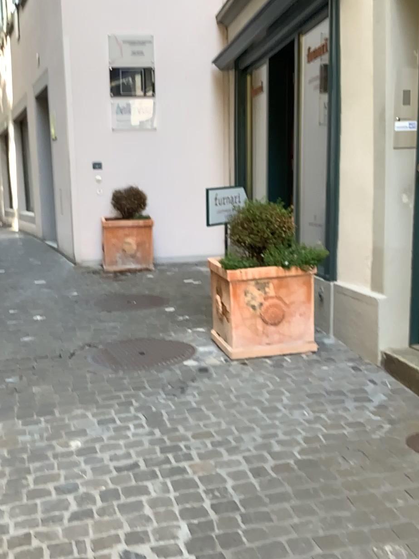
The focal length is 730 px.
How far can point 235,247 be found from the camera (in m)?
4.65

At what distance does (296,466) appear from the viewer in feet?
9.94

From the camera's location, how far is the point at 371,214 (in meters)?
4.29

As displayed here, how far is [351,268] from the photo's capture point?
15.2 ft

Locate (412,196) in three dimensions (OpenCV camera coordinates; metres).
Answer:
(1.11, -0.45, 4.14)

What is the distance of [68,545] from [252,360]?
2189mm

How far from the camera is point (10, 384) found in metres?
4.19

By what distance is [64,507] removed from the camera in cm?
274

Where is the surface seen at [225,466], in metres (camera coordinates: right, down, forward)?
(0.07, 0.78, 3.05)

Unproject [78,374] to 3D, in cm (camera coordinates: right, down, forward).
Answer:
(-78, 57, 434)

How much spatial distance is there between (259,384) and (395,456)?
43.2 inches

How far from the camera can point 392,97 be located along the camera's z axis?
13.4ft

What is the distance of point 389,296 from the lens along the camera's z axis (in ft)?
13.8

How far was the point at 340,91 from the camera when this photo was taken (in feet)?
15.4

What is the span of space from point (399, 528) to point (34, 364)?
2.71 meters

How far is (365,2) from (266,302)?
1774 millimetres

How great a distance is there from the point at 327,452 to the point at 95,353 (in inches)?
80.6
